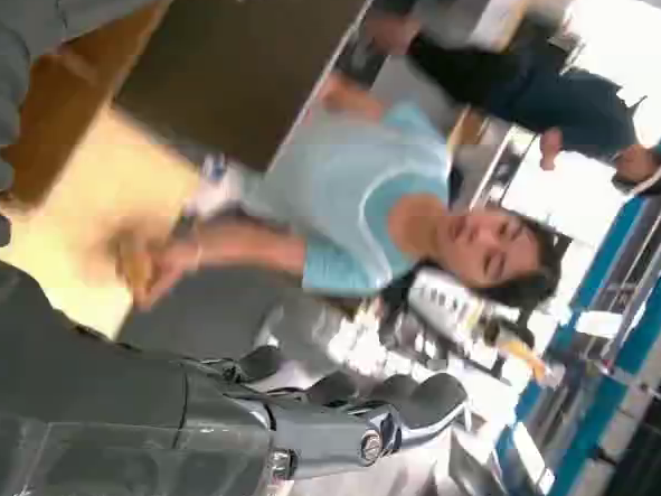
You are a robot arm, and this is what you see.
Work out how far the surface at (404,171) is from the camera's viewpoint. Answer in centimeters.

94.0

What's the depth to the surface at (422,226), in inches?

36.5

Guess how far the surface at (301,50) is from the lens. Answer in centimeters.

37.1

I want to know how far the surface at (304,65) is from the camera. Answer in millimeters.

369

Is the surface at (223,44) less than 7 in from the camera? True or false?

False

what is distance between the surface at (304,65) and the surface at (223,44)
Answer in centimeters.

7.7

